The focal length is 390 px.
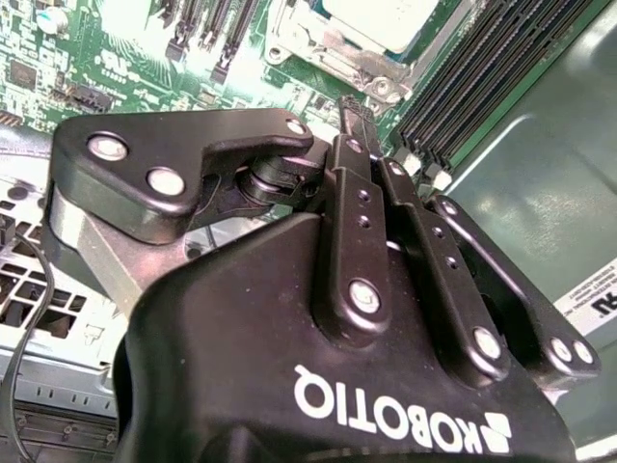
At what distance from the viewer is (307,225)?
3.16 inches

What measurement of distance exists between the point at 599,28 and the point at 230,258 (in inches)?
7.92

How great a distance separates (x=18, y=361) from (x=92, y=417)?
0.08 metres

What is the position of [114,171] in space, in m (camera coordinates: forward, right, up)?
(0.065, -0.033, 0.010)

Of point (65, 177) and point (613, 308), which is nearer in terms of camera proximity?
point (65, 177)

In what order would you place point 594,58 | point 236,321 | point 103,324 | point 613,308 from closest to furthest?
point 236,321, point 613,308, point 594,58, point 103,324

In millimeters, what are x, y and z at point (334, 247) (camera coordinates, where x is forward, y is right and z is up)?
(69, 5, -3)

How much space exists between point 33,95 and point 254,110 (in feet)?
0.50

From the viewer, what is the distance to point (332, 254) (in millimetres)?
68

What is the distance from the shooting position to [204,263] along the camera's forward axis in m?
0.06

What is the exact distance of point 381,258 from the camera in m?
0.07

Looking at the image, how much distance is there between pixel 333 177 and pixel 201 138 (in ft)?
0.10

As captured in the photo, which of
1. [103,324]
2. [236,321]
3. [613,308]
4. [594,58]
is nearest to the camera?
[236,321]

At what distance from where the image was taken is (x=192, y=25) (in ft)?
0.55

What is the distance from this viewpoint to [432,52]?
6.92 inches

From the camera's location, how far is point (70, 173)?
6.4 cm

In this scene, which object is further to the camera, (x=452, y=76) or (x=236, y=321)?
(x=452, y=76)

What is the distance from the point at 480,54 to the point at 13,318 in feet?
0.87

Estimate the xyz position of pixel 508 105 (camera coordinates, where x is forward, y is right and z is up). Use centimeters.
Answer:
(19.4, 10.3, 6.4)

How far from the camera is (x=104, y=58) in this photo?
6.97 inches

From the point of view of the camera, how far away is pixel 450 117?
19.7cm

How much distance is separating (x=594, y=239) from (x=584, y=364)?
0.255 feet
